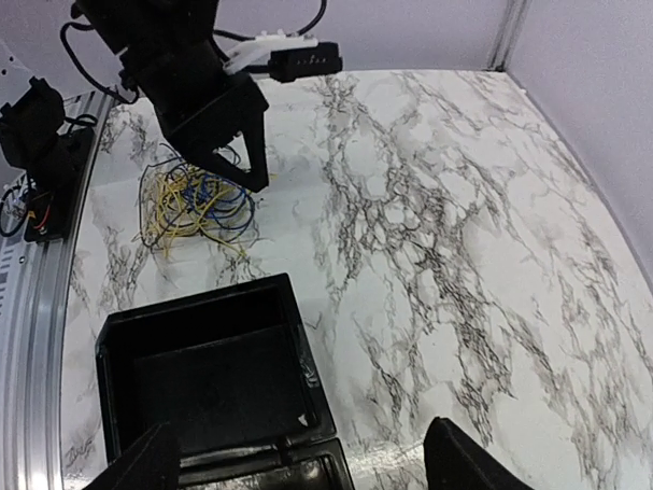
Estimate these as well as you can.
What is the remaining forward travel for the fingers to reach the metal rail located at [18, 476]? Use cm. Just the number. 6.4
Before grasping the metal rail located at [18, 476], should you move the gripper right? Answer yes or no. no
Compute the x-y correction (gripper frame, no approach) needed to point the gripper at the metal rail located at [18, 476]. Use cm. left by 27.5 and down by 21.3
